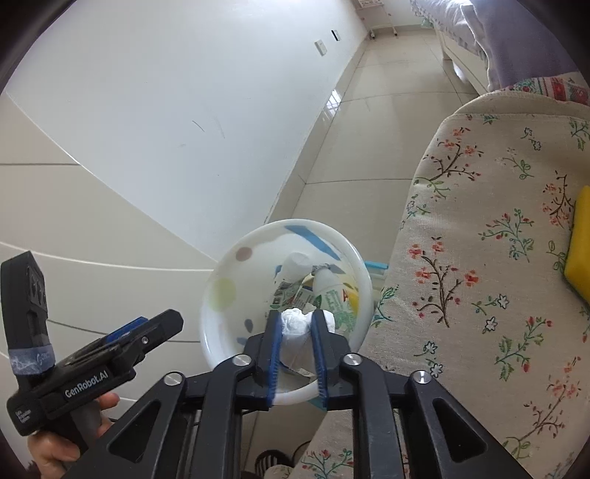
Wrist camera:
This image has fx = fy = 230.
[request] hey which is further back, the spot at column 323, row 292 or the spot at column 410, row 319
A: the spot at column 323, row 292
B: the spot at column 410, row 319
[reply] A
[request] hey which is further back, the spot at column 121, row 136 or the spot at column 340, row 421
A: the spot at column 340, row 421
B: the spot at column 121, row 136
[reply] B
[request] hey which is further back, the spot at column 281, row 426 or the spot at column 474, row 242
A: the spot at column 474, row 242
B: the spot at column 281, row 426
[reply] B
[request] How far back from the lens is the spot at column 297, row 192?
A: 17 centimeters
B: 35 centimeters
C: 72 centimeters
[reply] C
